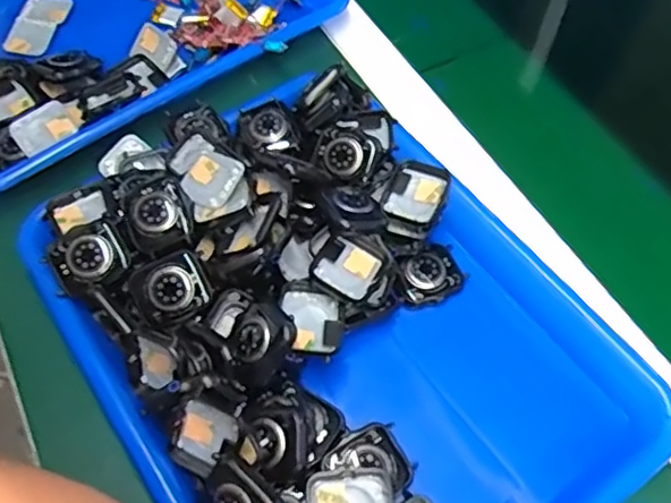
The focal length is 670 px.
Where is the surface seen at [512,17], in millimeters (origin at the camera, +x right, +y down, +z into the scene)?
(238, -314, 891)

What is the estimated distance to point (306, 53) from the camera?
545 mm

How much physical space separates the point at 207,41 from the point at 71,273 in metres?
0.22

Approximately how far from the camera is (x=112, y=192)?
404 mm

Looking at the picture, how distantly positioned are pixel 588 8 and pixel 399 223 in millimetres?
1525

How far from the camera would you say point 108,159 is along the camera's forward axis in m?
0.42

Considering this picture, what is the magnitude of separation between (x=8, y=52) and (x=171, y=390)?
32.5cm

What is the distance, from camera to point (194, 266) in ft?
1.26

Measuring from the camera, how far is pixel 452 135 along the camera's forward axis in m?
0.59

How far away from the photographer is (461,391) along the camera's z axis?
1.299 ft

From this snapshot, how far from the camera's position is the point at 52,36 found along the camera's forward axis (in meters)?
0.53

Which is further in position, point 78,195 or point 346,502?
point 78,195

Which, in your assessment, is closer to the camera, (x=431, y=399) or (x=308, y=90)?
(x=431, y=399)

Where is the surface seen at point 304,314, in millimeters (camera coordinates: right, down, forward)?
(-17, 35, 381)

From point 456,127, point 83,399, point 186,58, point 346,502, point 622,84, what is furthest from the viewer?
point 622,84

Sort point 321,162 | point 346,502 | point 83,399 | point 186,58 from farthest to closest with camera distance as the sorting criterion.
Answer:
point 186,58 > point 321,162 > point 83,399 > point 346,502

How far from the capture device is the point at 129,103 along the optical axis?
1.506ft

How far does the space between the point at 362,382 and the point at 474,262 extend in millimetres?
101

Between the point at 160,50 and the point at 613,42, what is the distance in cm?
156.6

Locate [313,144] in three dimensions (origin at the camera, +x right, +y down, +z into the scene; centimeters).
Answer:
(-1.4, -7.0, 43.5)

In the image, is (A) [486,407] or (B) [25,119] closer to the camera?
(A) [486,407]

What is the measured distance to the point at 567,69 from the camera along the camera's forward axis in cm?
179.1

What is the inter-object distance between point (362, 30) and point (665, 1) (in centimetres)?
142.9
